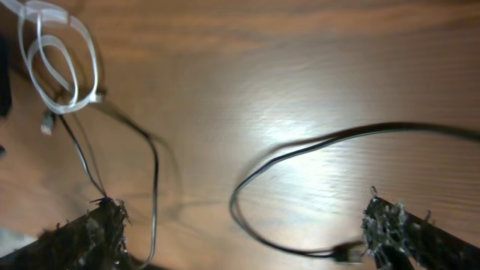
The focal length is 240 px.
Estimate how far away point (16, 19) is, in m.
0.274
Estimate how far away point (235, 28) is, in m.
0.190
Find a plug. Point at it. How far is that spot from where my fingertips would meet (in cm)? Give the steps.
Where the fingertips would meet: at (237, 223), depth ≈ 9.5 cm
Plug: at (347, 255), depth ≈ 26.7 cm
Forward = object depth - fingertip depth = 26.7 - 9.5 = 17.2 cm
Right of the fingertips ≈ 12.2 cm
Down from the fingertips ≈ 10.0 cm
Distance = sqrt(forward^2 + right^2 + down^2) = sqrt(17.2^2 + 12.2^2 + 10.0^2) = 23.3 cm
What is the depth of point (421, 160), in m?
0.188
